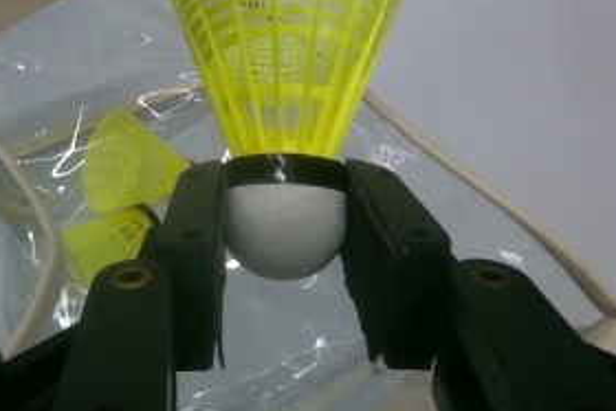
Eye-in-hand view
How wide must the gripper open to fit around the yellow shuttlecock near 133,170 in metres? 0.055 m
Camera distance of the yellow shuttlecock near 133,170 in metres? 0.308 m
